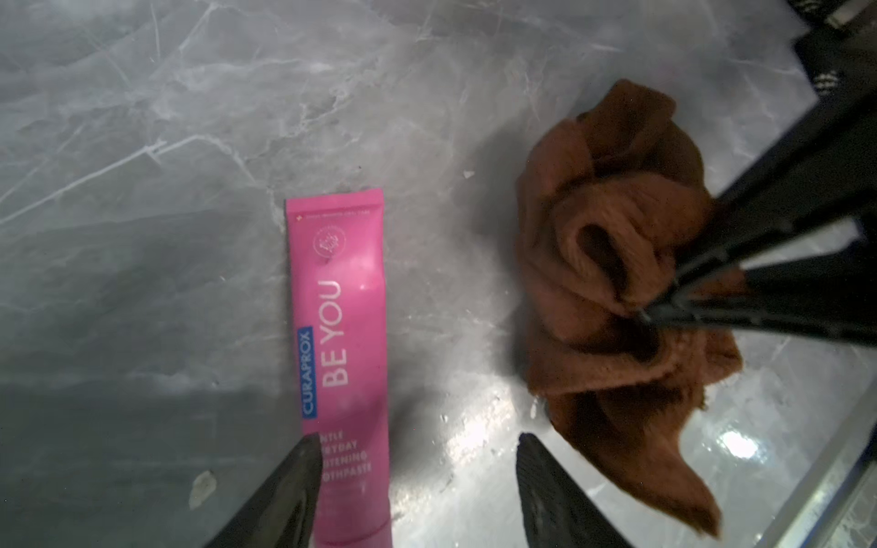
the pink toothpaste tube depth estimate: 12 cm
